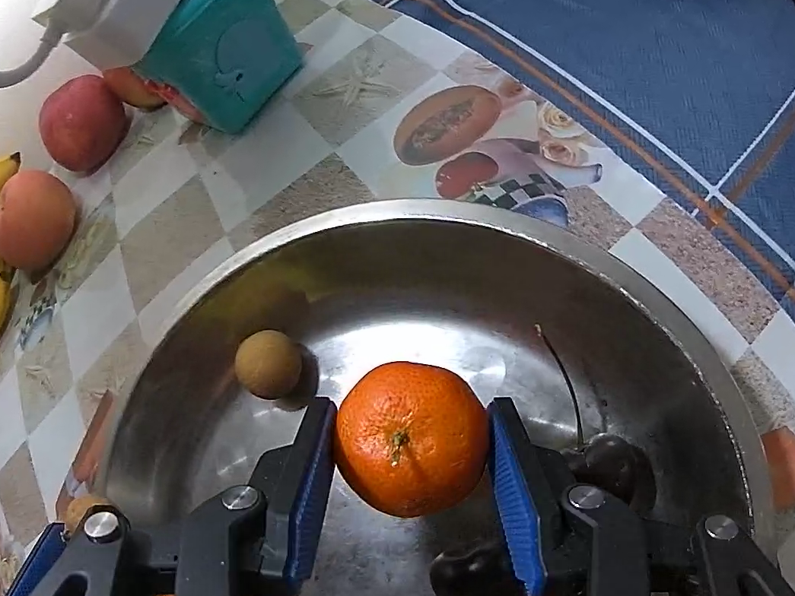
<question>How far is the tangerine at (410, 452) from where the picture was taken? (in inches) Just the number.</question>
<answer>3.8</answer>
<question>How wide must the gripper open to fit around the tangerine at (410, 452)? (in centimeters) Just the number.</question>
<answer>3.5</answer>
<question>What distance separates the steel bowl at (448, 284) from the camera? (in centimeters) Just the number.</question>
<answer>15.4</answer>
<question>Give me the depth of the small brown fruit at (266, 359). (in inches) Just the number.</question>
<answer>6.2</answer>
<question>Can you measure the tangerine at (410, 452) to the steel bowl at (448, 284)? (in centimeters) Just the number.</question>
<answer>7.1</answer>
